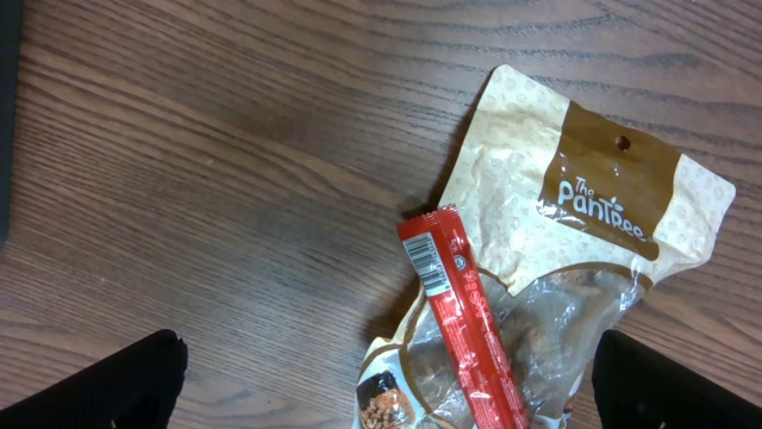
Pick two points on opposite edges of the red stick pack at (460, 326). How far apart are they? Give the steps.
Actual size ≈ 2.7 cm
Edges: (442, 333), (491, 316)
Apparent size = √((491 − 442)² + (333 − 316)²) = 52 px
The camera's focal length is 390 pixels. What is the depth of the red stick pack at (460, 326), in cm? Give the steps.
Distance from the camera = focal length × actual size ÷ apparent size = 390 × 2.7 ÷ 52 = 20.2 cm
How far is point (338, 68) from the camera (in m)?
0.196
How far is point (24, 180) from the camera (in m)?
0.213
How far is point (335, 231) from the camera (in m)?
0.221
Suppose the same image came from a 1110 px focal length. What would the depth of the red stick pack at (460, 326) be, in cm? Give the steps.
Distance from the camera = focal length × actual size ÷ apparent size = 1110 × 2.7 ÷ 52 = 57.6 cm
